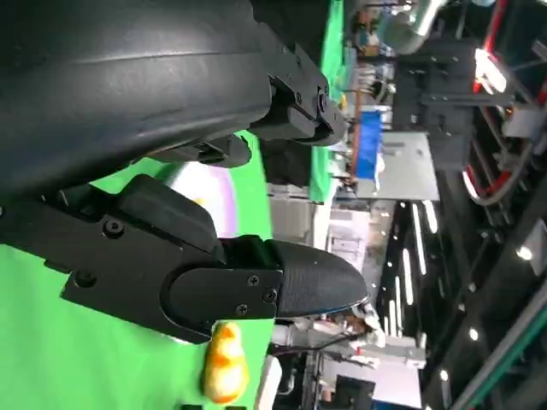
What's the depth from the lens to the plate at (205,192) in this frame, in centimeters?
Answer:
Approximately 39.3cm
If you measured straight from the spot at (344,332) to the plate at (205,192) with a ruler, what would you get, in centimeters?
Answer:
Approximately 274.8cm
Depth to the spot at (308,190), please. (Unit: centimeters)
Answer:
Approximately 125.0cm
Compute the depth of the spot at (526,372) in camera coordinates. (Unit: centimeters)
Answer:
Approximately 418.6cm
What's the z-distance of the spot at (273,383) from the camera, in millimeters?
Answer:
Approximately 2314mm
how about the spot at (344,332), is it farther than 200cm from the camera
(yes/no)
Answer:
Yes
